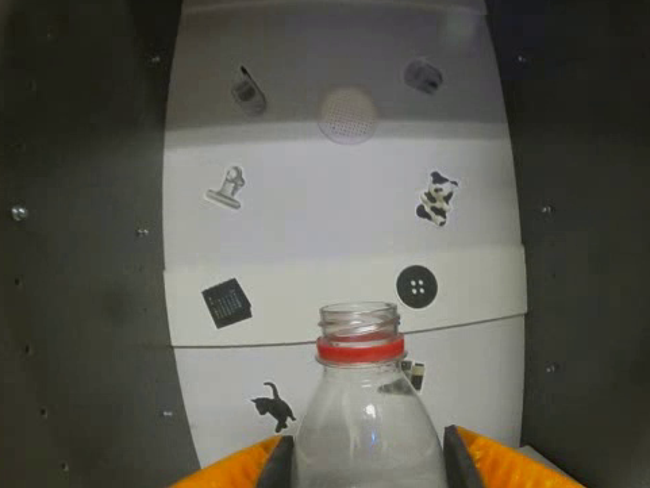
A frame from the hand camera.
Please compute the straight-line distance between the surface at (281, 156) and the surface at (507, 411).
Roughly 326 mm.
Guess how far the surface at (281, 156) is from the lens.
Approximately 327 mm.
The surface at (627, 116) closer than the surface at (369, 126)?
Yes
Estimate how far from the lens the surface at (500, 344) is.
The camera is 344 mm from the surface at (500, 344).
